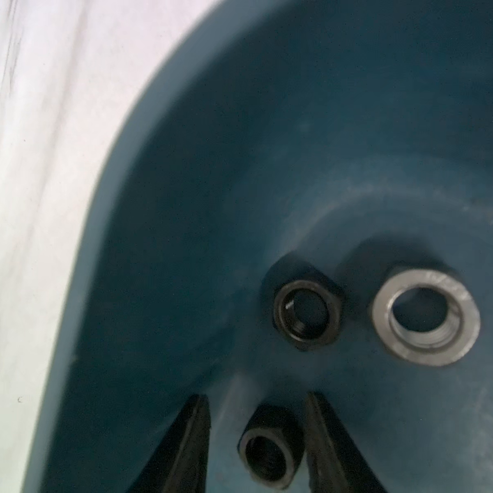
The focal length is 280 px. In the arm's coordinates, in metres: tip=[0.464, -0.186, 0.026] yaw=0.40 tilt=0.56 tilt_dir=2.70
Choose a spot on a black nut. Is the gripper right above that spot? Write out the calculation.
Black nut: at (272, 452)
Spot straight below the gripper: (256, 393)
Error right in the image ≈ 0.007 m
Error up in the image ≈ -0.016 m
Image right, in the arm's axes = (cos(yaw), sin(yaw)) = (cos(0.40), sin(0.40)) = (0.921, 0.389)
Image up, in the arm's axes = (-sin(yaw), cos(yaw)) = (-0.389, 0.921)
Move = error right × image right + error up × image up = 0.007 × (0.921, 0.389) + (-0.016) × (-0.389, 0.921) = (0.013, -0.012) m
New position = tip + move = (0.464, -0.186) + (0.013, -0.012) = (0.477, -0.198) m
Distance to move = √(0.013² + (-0.012)²) = 0.018 m
Lined up (within 0.02 m)? 0.018 < 0.02, so yes
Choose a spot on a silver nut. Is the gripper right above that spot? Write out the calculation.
Silver nut: at (426, 315)
Spot straight below the gripper: (256, 393)
Error right in the image ≈ 0.052 m
Error up in the image ≈ 0.033 m
Image right, in the arm's axes = (cos(yaw), sin(yaw)) = (cos(0.40), sin(0.40)) = (0.921, 0.389)
Image up, in the arm's axes = (-sin(yaw), cos(yaw)) = (-0.389, 0.921)
Move = error right × image right + error up × image up = 0.052 × (0.921, 0.389) + 0.033 × (-0.389, 0.921) = (0.035, 0.051) m
New position = tip + move = (0.464, -0.186) + (0.035, 0.051) = (0.499, -0.135) m
Distance to move = √(0.035² + 0.051²) = 0.062 m
Lined up (within 0.02 m)? 0.062 ≥ 0.02, so no
